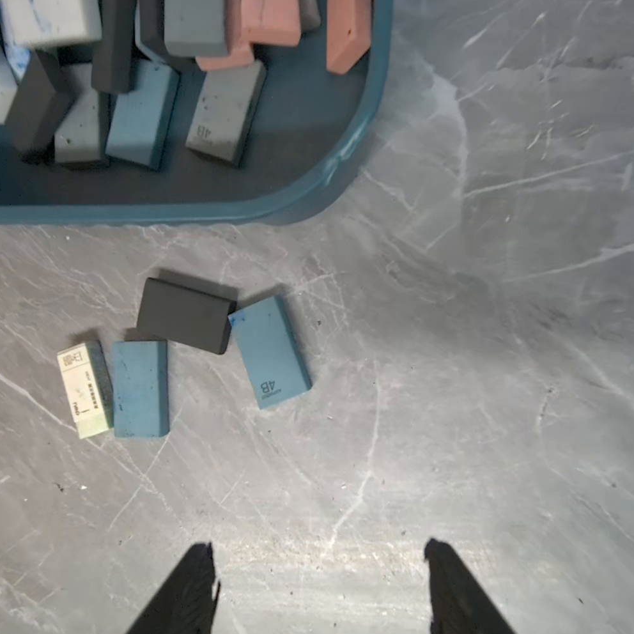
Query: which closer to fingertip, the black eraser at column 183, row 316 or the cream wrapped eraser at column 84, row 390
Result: black eraser
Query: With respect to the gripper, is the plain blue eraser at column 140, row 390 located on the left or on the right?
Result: left
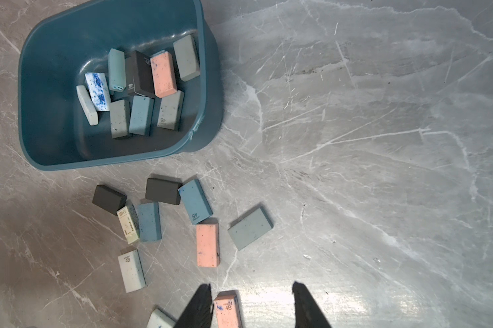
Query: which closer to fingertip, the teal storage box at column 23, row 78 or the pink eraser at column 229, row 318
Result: pink eraser
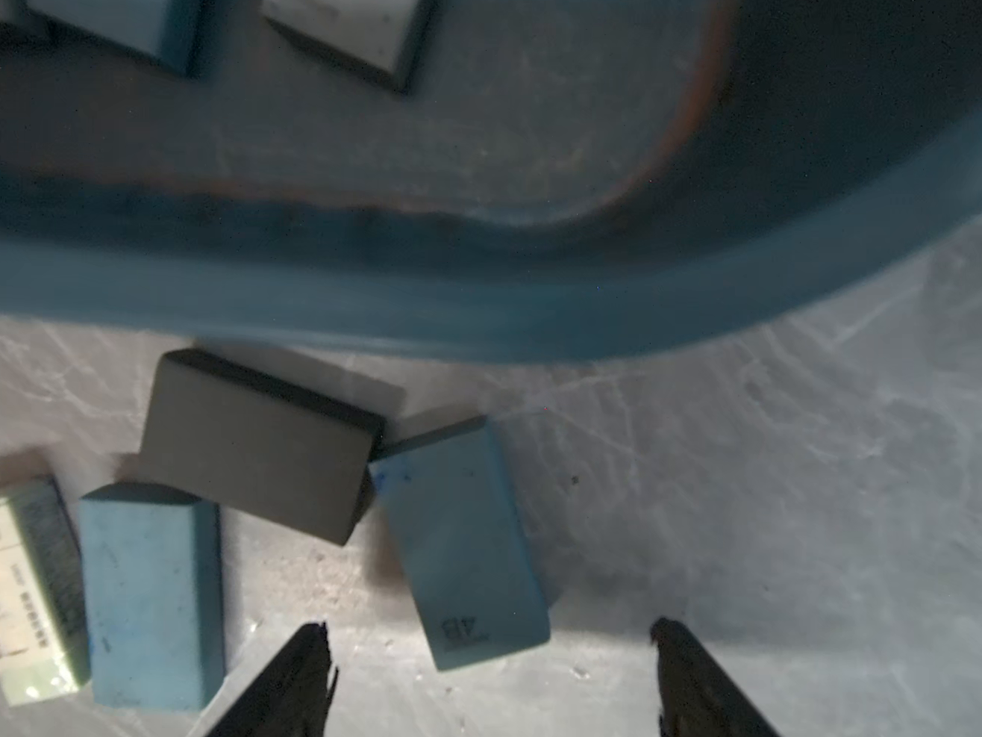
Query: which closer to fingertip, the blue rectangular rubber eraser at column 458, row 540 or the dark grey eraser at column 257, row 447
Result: blue rectangular rubber eraser
